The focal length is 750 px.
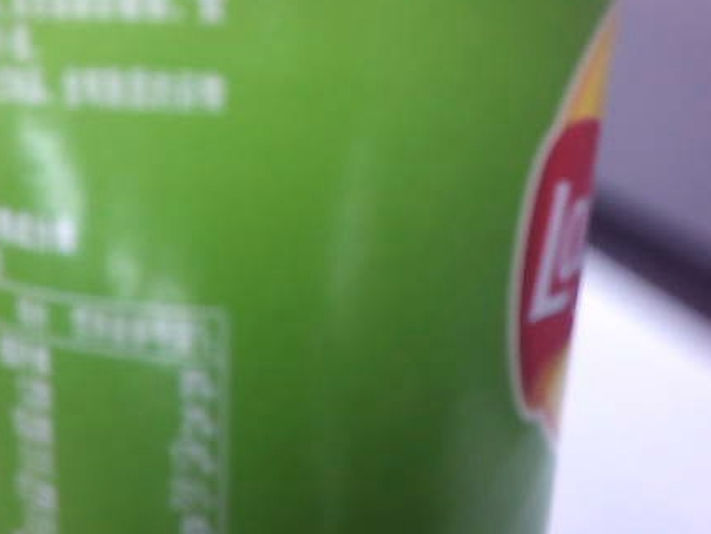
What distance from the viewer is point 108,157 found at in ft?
0.186

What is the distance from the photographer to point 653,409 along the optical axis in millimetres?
264

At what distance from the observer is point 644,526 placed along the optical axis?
9.67 inches

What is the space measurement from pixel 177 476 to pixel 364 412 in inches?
0.63

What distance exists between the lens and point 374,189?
2.28 inches

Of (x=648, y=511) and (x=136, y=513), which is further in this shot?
(x=648, y=511)

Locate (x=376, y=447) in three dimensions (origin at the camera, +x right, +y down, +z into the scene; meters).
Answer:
(0.002, 0.015, 0.062)

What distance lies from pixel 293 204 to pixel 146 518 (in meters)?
0.029

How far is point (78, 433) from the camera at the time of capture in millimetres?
62

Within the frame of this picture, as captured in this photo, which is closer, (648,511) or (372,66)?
(372,66)

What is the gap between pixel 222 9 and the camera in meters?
0.053

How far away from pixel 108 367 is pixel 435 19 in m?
0.037

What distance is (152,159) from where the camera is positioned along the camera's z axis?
56 mm

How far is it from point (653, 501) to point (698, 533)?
0.051 ft

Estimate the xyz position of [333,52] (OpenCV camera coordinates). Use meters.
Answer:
(-0.002, -0.016, 0.055)

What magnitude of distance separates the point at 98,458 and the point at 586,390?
0.791 ft

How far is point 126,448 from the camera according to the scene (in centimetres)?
6.1

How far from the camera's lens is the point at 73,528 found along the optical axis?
64 millimetres

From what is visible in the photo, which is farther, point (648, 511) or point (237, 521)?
point (648, 511)

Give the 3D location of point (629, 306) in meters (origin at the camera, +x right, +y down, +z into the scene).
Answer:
(0.103, 0.015, 0.287)
